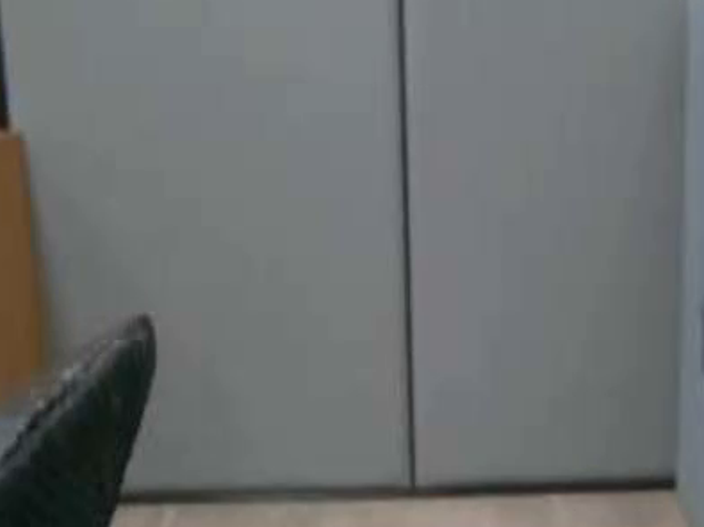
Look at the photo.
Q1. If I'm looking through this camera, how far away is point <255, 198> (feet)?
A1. 4.1 feet

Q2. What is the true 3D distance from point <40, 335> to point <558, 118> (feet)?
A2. 2.5 feet

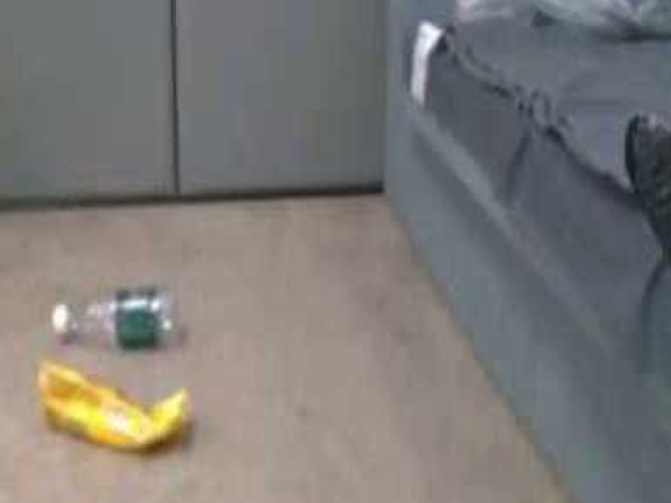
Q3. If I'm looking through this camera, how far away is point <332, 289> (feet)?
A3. 4.5 feet

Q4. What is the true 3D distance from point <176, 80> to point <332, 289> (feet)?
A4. 1.5 feet

